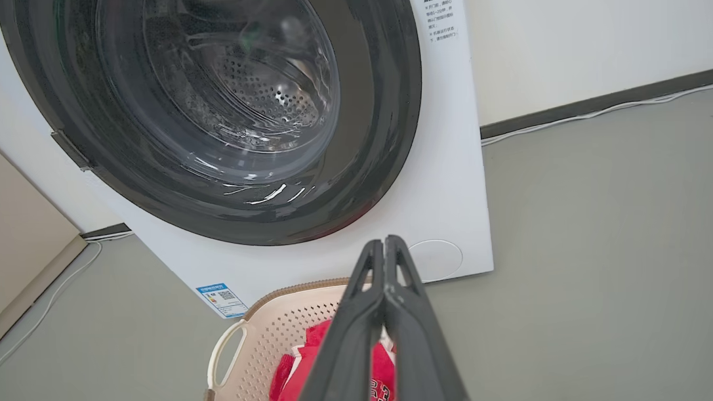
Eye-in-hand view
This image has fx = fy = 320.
### need distance point column 371, row 173 to the basket @ column 267, row 337
Give it in inches. No need to be exact.
Approximately 15 inches.

### State how much farther from the camera point column 649, row 10 is than the basket @ column 267, row 337. Give it in inches. No need to be exact.
Approximately 9 inches.

### What is the distance between the camera and point column 688, row 367 in inches? No need to be exact.
Approximately 16 inches.

### Distance of point column 275, row 265 from the lens in inches? No need to be exact.
Approximately 27 inches.

### depth of point column 309, row 156
Give it in inches. No need to be exact.
Approximately 20 inches.

